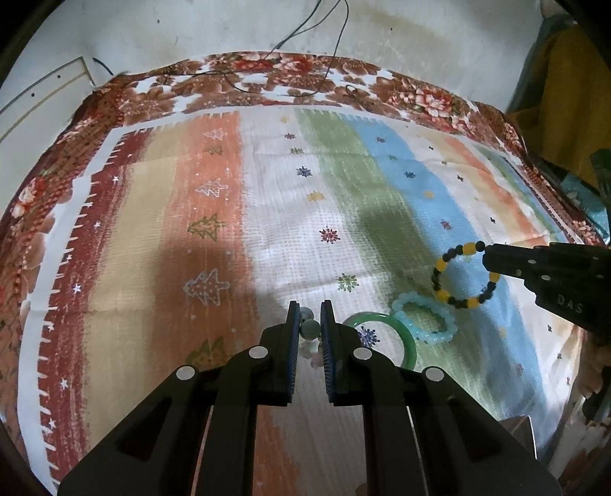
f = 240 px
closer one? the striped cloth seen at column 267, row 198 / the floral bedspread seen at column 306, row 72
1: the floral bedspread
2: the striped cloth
2

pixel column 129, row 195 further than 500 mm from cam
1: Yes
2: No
2

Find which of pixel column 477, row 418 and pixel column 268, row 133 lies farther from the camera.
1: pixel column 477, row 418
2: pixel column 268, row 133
2

